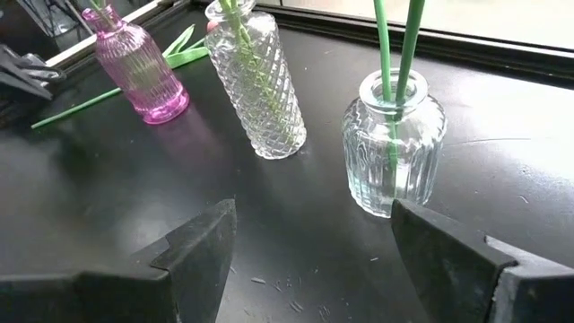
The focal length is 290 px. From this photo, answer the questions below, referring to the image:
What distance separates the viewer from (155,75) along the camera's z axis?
0.318 metres

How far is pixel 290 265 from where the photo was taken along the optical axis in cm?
21.0

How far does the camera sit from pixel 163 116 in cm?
34.7

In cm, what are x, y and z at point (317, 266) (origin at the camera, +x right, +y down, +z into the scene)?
(1.7, 7.4, 20.5)

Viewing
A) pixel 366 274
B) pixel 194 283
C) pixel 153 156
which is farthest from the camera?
pixel 153 156

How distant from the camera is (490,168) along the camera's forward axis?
0.220 meters

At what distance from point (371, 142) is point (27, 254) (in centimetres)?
32.2

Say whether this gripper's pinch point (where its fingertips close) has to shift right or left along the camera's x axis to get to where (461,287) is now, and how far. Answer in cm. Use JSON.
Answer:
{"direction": "right", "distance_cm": 3.0}

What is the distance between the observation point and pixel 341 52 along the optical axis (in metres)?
0.370

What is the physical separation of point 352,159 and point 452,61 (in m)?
0.218

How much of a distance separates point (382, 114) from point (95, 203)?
0.289 metres

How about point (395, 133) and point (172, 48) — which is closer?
point (395, 133)

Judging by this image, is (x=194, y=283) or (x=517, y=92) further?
(x=517, y=92)

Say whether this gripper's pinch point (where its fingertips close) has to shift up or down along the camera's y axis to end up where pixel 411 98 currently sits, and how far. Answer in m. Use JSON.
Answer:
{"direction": "up", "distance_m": 0.050}

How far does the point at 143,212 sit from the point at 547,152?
1.110ft

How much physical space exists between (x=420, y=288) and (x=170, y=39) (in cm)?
55.6

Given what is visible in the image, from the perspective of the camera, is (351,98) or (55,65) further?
(55,65)

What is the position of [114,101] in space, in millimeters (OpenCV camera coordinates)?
(-257, -86, 417)

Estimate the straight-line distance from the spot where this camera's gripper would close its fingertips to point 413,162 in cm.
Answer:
7.6

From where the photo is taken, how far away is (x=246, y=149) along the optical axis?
29.3 cm

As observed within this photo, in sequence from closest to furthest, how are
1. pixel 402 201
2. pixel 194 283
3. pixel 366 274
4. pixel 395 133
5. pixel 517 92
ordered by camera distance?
1. pixel 194 283
2. pixel 402 201
3. pixel 395 133
4. pixel 366 274
5. pixel 517 92

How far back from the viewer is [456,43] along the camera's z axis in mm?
306

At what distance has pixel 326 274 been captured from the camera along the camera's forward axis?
200 mm

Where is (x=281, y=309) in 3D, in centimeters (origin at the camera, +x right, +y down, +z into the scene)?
(-0.8, 9.8, 19.2)

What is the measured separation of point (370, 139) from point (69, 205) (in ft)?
1.015

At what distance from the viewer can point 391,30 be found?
35.1 centimetres

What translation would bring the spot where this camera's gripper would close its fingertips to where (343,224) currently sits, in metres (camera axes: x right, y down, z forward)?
(0.027, 0.029, 0.111)
